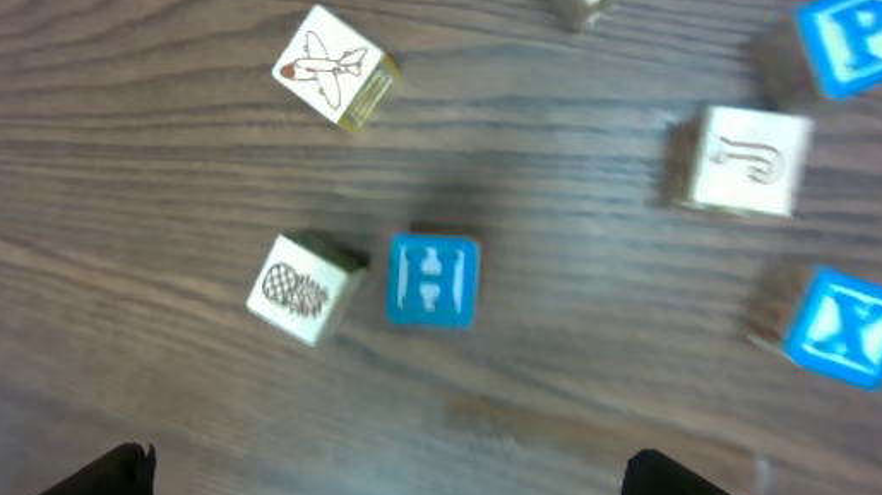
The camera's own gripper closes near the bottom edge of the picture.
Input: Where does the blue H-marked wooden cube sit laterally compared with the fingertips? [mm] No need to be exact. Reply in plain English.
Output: For the fingers to line up with the blue H-marked wooden cube, the hand should shift 10mm right.
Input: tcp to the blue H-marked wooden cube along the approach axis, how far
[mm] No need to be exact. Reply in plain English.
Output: Counting only the direction the gripper points, the blue H-marked wooden cube is ahead of the jaw tips by 100mm.
